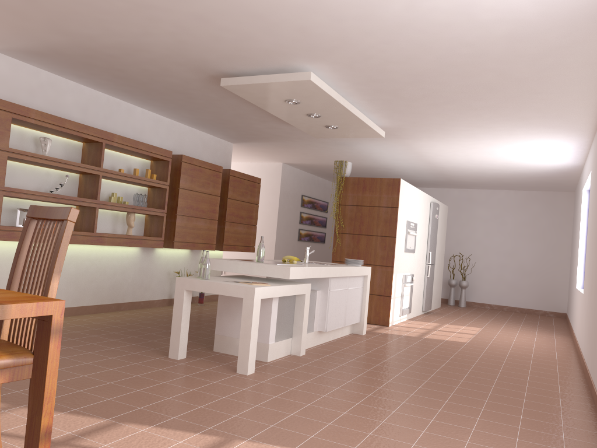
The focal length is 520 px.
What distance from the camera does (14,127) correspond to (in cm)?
483

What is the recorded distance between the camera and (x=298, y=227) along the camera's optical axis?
10.6 meters

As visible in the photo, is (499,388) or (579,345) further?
(579,345)

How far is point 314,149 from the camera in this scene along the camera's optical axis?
8139 mm

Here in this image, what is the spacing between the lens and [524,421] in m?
3.27

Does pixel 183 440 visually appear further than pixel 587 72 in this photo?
No

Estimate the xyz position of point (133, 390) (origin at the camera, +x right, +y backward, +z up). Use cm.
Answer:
(-102, -321, -103)

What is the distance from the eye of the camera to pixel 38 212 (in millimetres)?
2211

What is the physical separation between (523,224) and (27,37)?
9.48 m

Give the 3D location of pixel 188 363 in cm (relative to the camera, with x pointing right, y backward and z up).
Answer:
(-85, -399, -108)

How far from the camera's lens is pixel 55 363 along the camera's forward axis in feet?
5.56

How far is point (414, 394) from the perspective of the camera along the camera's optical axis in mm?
3689

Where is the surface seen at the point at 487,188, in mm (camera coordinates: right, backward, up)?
(3968, -10843, 740)

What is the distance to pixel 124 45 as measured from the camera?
4.25m

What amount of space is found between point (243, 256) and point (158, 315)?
3894mm

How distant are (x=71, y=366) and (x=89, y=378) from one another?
36 centimetres

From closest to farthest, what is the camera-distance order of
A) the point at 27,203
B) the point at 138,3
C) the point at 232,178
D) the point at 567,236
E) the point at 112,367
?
the point at 138,3 → the point at 112,367 → the point at 27,203 → the point at 232,178 → the point at 567,236

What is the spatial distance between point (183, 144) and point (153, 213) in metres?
1.39

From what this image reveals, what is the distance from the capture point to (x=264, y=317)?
14.1ft

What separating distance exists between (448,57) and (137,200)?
3.86 meters

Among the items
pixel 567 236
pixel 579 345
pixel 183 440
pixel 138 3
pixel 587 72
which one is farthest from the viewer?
pixel 567 236

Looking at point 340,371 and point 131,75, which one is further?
point 131,75

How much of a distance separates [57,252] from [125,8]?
86.9 inches
